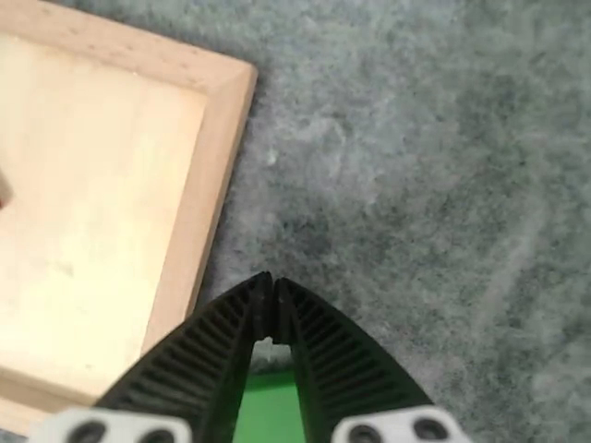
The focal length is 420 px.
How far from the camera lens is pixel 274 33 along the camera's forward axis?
114 mm

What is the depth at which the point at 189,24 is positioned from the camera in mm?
115

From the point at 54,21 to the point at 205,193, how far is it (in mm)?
59

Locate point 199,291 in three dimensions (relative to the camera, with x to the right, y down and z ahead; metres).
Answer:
(-0.032, 0.021, 0.125)

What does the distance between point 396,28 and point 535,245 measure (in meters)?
0.071

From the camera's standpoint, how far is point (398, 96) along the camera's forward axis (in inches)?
4.44

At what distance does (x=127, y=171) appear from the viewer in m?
0.119

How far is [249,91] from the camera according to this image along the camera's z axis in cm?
11.2

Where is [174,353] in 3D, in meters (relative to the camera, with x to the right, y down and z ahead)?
(-0.028, 0.028, 0.089)

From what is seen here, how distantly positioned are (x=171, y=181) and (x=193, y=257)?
0.022 metres

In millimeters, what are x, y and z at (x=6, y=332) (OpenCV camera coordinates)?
(-91, 34, 127)

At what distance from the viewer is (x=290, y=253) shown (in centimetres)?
12.1

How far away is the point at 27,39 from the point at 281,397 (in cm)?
12.2

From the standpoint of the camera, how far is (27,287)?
12.5cm

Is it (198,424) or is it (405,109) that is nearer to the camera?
(198,424)

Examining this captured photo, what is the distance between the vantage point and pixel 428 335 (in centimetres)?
12.4

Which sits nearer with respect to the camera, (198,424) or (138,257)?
(198,424)

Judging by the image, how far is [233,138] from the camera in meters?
0.113

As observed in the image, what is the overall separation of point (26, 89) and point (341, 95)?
0.290 feet

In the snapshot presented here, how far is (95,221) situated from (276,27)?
7.5cm
